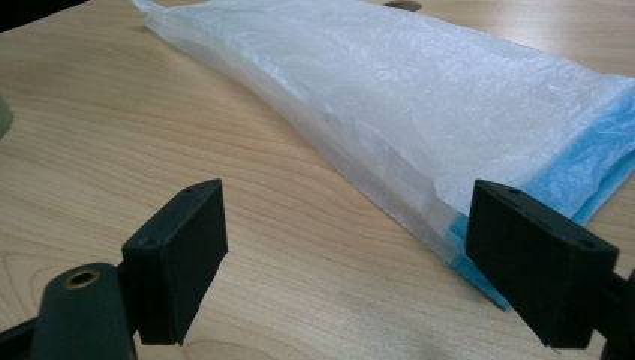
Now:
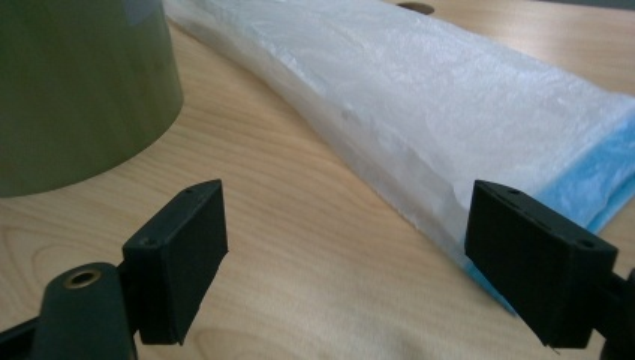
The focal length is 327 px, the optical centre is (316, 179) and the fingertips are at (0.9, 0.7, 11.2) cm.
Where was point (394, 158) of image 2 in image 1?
[376, 157]
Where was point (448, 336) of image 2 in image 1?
[436, 335]
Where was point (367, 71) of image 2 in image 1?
[352, 72]
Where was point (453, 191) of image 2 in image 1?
[434, 186]
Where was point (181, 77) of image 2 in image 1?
[172, 94]
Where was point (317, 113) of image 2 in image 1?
[302, 118]
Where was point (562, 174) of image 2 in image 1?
[552, 161]
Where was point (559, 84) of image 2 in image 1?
[549, 70]
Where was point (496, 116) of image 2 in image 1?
[484, 107]
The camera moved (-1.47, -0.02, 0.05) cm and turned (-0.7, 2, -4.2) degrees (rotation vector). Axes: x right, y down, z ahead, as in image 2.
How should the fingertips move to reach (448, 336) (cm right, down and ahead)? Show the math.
Match in image 1: (436, 335)
Lens distortion: small
With the camera's turn undone = (436, 335) rotated by (0.7, -2, 4.2) degrees = (411, 336)
Shift in x = 411 − 448 = -37 px
Pixels from centre = 411 − 316 = 95 px
Depth = (focal length × move right − pixels from centre × move ahead) ÷ shift = (327 × (-1.47) − 95 × 0.05) ÷ (-37) = (-480.69 − 4.75) ÷ (-37) = -485.44 ÷ (-37) = 13.1 cm
Right of the camera = (x − centre x) × depth ÷ focal length = (448 − 316) × 13.1 ÷ 327 = 5.3 cm
Down from the camera = (y − centre y) × depth ÷ focal length = (336 − 179) × 13.1 ÷ 327 = 6.3 cm
Offset = (right, down, depth) − fingertips = (5.3, 6.3, 13.1) − (0.9, 0.7, 11.2) = (4.4, 5.6, 1.9) cm
If I closed now, would that point be between the fingertips? no
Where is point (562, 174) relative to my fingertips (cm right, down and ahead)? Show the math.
Match in image 1: (552, 161)
Lens distortion: small
With the camera's turn undone = (552, 161) rotated by (0.7, -2, 4.2) degrees = (536, 174)
Shift in x = 536 − 562 = -26 px
Pixels from centre = 536 − 316 = 220 px
Depth = (focal length × move right − pixels from centre × move ahead) ÷ shift = (327 × (-1.47) − 220 × 0.05) ÷ (-26) = (-480.69 − 11) ÷ (-26) = -491.69 ÷ (-26) = 18.9 cm
Right of the camera ≈ 14.4 cm
Down from the camera ≈ -0.3 cm
Offset = (right, down, depth) − fingertips = (14.4, -0.3, 18.9) − (0.9, 0.7, 11.2) = (13.5, -1.0, 7.7) cm
If I closed now, would that point be between the fingertips? no
